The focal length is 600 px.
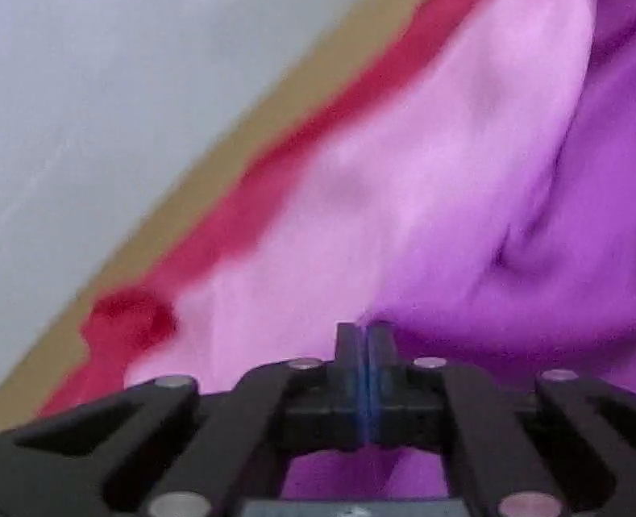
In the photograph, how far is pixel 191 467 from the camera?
0.074 metres

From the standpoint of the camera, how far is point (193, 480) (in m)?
0.071

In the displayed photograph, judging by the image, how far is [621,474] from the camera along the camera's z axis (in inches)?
2.57

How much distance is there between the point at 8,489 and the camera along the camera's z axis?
65 mm
